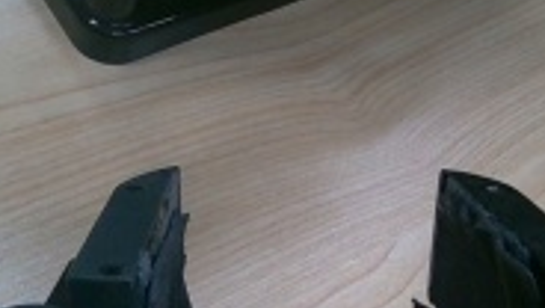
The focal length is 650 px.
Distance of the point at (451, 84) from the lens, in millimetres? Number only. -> 232
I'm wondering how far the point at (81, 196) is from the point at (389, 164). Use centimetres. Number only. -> 9.5
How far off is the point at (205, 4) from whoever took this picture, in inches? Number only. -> 7.8
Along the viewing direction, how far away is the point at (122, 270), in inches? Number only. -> 2.9
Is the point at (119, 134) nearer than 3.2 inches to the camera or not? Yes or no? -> no
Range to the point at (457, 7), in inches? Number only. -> 10.0
